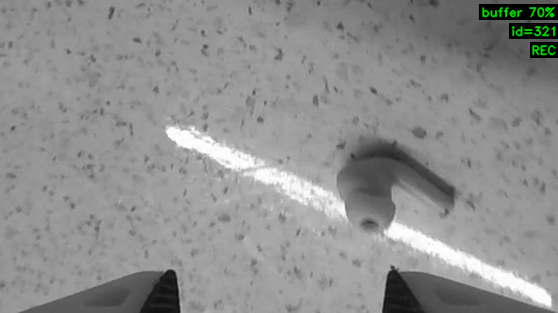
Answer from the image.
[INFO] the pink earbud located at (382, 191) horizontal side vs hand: right
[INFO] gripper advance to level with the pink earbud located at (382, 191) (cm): 5.3
